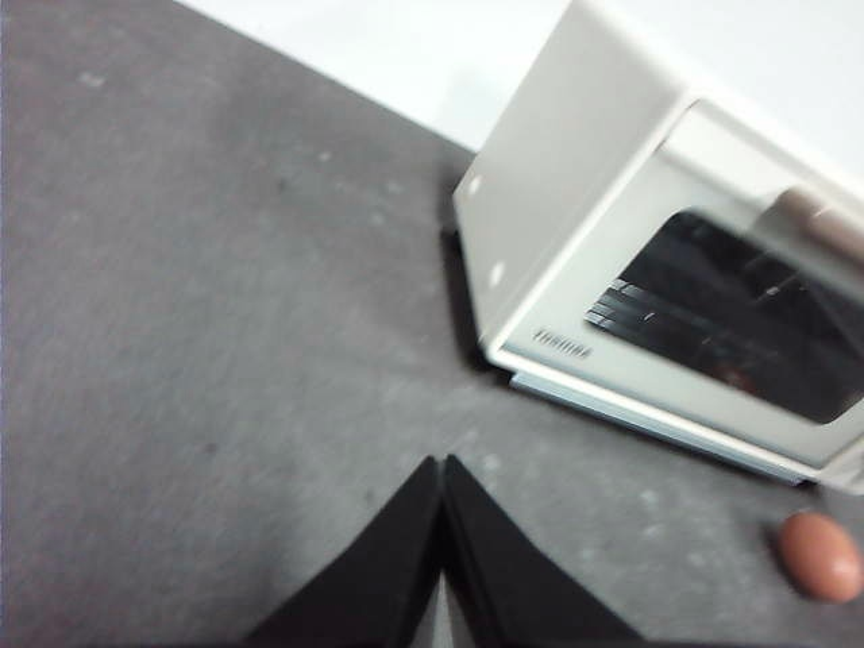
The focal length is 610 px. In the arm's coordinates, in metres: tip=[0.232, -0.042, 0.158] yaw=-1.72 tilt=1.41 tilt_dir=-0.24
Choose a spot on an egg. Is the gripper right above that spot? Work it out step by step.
Egg: at (821, 556)
Where the gripper would land: below the image
Error right in the image ≈ 0.332 m
Error up in the image ≈ 0.174 m
Image right, in the arm's axes = (cos(yaw), sin(yaw)) = (cos(-1.72), sin(-1.72)) = (-0.149, -0.989)
Image up, in the arm's axes = (-sin(yaw), cos(yaw)) = (0.989, -0.149)
Move = error right × image right + error up × image up = 0.332 × (-0.149, -0.989) + 0.174 × (0.989, -0.149) = (0.123, -0.354) m
Goal = tip + move = (0.232, -0.042) + (0.123, -0.354) = (0.355, -0.396) m
Distance to move = √(0.123² + (-0.354)²) = 0.375 m
Lined up (within 0.02 m)? 0.375 ≥ 0.02, so no
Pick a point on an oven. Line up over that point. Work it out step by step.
Oven: at (635, 272)
Where the gripper would land: below the image
Error right in the image ≈ 0.124 m
Error up in the image ≈ 0.218 m
Image right, in the arm's axes = (cos(yaw), sin(yaw)) = (cos(-1.72), sin(-1.72)) = (-0.149, -0.989)
Image up, in the arm's axes = (-sin(yaw), cos(yaw)) = (0.989, -0.149)
Move = error right × image right + error up × image up = 0.124 × (-0.149, -0.989) + 0.218 × (0.989, -0.149) = (0.197, -0.155) m
Goal = tip + move = (0.232, -0.042) + (0.197, -0.155) = (0.429, -0.197) m
Distance to move = √(0.197² + (-0.155)²) = 0.251 m
Lined up to begin with (within 0.02 m)? 0.251 ≥ 0.02, so no
